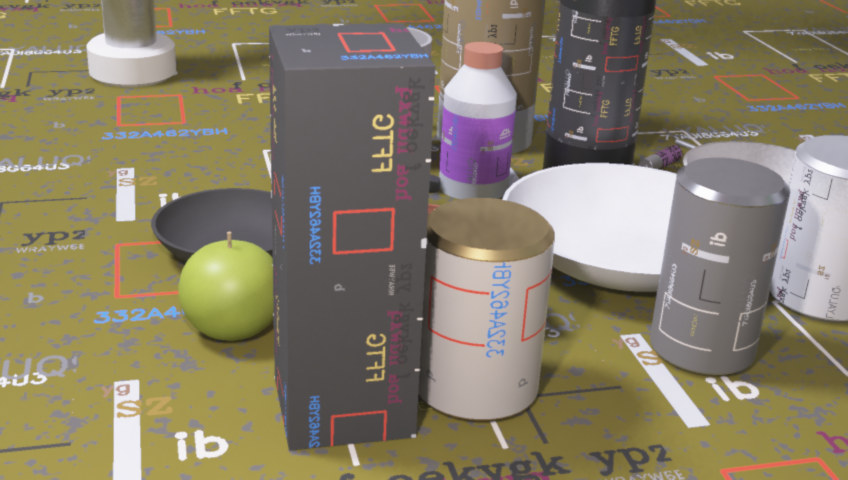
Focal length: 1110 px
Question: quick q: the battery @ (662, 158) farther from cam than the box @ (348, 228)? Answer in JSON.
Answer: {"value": true}

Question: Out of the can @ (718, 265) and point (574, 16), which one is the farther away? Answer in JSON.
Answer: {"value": "point (574, 16)"}

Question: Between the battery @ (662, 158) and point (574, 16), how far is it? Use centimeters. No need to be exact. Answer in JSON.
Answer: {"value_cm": 17}

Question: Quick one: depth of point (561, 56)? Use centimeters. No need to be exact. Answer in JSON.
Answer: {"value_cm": 89}

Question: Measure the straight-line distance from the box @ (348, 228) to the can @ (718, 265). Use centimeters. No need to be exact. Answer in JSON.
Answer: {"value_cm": 23}

